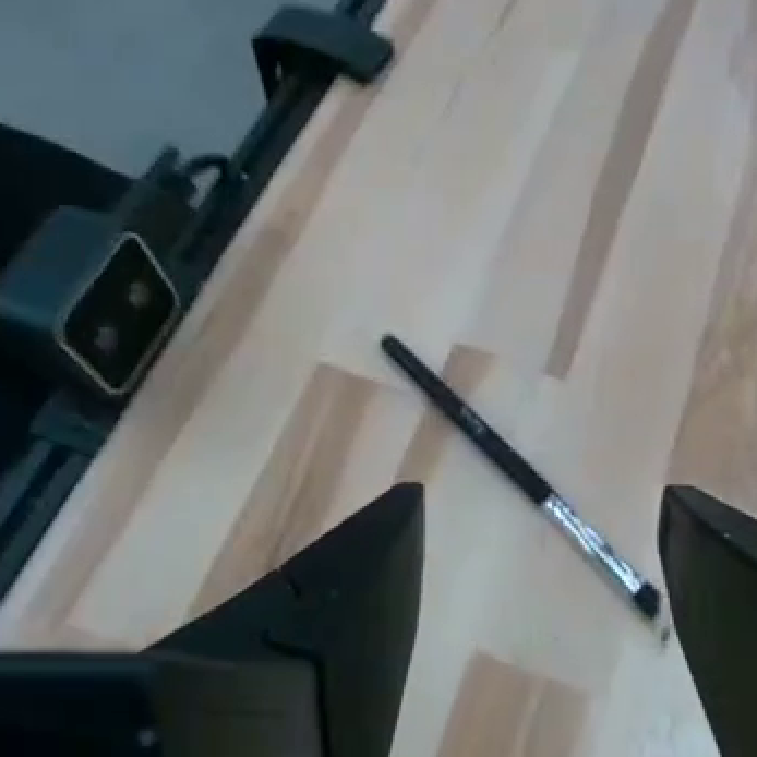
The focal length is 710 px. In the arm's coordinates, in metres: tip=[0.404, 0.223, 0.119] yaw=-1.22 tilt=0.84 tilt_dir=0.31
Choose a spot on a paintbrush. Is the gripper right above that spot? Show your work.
Paintbrush: at (491, 441)
Spot straight below the gripper: (489, 637)
Error right in the image ≈ 0.001 m
Error up in the image ≈ 0.064 m
Image right, in the arm's axes = (cos(yaw), sin(yaw)) = (cos(-1.22), sin(-1.22)) = (0.344, -0.939)
Image up, in the arm's axes = (-sin(yaw), cos(yaw)) = (0.939, 0.344)
Move = error right × image right + error up × image up = 0.001 × (0.344, -0.939) + 0.064 × (0.939, 0.344) = (0.060, 0.021) m
Goal = tip + move = (0.404, 0.223) + (0.060, 0.021) = (0.464, 0.244) m
Distance to move = √(0.060² + 0.021²) = 0.064 m
Lined up (within 0.02 m)? 0.064 ≥ 0.02, so no
